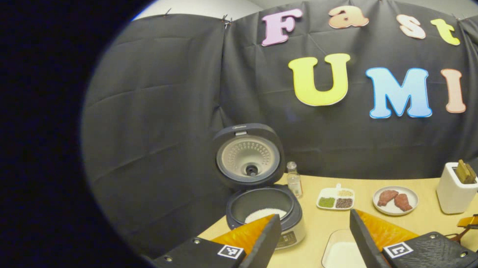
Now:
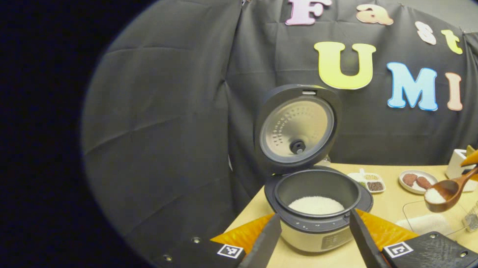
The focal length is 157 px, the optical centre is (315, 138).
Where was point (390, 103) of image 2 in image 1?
[372, 114]
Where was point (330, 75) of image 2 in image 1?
[305, 93]
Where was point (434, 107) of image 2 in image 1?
[427, 112]
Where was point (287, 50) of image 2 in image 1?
[266, 72]
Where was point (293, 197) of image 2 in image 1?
[255, 209]
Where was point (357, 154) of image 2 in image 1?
[342, 167]
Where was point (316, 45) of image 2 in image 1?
[290, 63]
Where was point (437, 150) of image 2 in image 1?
[438, 160]
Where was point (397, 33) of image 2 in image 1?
[375, 33]
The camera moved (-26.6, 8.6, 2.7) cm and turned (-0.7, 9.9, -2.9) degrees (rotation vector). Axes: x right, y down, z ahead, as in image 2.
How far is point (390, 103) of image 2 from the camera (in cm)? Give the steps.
Match in image 1: (372, 114)
Lens distortion: too large to triangulate
Estimated depth ≈ 83.9 cm
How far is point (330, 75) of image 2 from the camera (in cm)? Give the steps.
Match in image 1: (305, 93)
Lens distortion: too large to triangulate
Estimated depth ≈ 81.1 cm
